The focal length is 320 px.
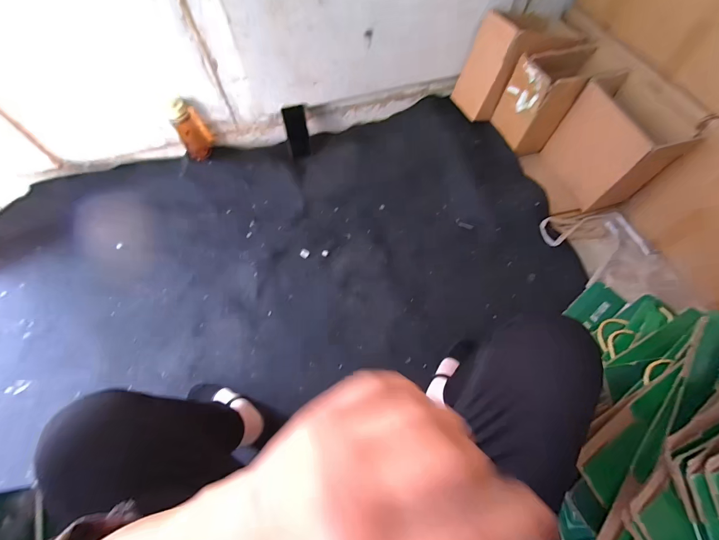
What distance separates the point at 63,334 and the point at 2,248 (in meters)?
0.414

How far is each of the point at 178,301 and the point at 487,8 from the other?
49.72 inches

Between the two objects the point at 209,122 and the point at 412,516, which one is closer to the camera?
the point at 412,516

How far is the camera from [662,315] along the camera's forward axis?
760 mm

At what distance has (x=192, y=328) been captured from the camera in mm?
882

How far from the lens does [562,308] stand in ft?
2.841

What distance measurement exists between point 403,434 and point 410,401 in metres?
0.015

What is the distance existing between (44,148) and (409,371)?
132.5 cm

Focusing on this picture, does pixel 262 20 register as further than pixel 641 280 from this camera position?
No

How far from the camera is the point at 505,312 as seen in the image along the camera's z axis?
868 mm

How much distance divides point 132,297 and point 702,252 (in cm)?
157.9

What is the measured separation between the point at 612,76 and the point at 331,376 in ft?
3.816

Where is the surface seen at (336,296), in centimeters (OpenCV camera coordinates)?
(-6.3, 7.4, 89.3)

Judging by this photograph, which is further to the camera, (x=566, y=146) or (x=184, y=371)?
(x=566, y=146)

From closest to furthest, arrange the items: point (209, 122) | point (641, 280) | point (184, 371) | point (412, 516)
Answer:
point (412, 516)
point (184, 371)
point (641, 280)
point (209, 122)

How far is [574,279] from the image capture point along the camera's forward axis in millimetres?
887

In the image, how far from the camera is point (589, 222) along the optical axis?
3.181ft

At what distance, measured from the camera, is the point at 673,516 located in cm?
47.9

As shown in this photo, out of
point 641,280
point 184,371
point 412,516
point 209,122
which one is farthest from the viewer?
point 209,122

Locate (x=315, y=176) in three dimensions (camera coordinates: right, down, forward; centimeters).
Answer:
(-15.1, -32.1, 109.8)

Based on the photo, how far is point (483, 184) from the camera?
39.27 inches

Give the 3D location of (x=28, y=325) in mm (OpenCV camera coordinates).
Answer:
(-956, 160, 920)

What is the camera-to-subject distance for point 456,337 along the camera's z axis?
84.2 centimetres
